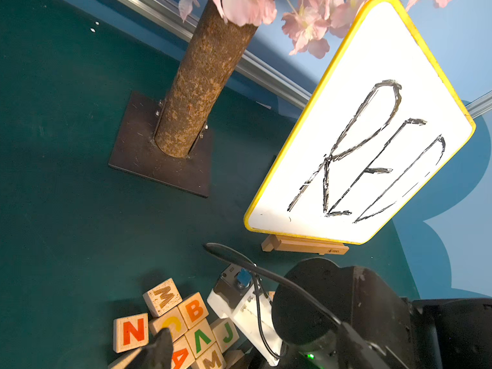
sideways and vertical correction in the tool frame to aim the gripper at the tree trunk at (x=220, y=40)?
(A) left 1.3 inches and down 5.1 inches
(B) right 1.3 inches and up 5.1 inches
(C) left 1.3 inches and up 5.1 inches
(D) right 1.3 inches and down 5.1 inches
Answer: C
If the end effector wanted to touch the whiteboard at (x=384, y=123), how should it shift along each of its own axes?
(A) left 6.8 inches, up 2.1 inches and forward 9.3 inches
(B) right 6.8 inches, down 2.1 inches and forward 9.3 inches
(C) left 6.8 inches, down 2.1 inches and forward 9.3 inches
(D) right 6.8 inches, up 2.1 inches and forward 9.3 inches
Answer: D
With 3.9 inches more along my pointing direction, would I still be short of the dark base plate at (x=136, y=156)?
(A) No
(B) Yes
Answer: B
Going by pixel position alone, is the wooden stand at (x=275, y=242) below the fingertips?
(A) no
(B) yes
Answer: A
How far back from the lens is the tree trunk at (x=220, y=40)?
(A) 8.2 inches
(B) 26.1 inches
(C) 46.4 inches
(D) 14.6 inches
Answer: A
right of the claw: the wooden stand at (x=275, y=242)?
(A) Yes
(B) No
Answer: A
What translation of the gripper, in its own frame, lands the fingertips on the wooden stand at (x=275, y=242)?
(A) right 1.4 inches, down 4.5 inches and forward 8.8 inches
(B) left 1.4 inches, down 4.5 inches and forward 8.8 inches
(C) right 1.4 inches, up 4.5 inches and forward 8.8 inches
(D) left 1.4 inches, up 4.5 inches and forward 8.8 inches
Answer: A
